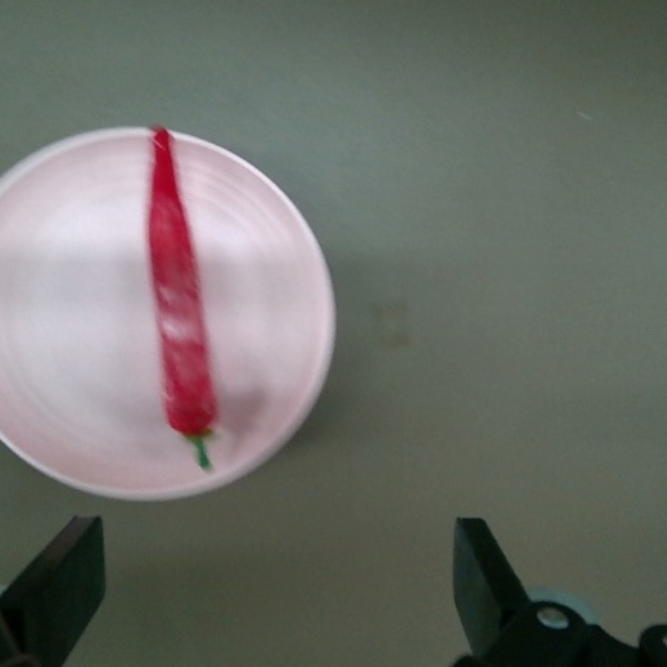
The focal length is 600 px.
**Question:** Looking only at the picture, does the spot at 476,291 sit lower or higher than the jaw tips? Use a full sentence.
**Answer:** The spot at 476,291 is higher in the picture.

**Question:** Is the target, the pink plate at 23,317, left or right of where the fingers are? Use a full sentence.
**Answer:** From the hand's current position, the pink plate at 23,317 is to the left.

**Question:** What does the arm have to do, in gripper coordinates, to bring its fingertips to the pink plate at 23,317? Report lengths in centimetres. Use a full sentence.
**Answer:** The TCP reaches the pink plate at 23,317 after a tool-frame translation of 14.8 centimetres left, 4.3 centimetres up and 15.7 centimetres forward.

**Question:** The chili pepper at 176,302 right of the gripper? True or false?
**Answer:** false

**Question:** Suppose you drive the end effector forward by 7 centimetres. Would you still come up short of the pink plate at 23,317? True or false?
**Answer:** true

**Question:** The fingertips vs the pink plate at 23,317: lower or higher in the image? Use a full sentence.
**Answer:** The fingertips are lower in the image.

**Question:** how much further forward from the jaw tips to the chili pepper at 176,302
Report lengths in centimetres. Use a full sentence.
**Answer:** The chili pepper at 176,302 lies ahead of the gripper tips, along the gripper axis, by 16.5 centimetres.

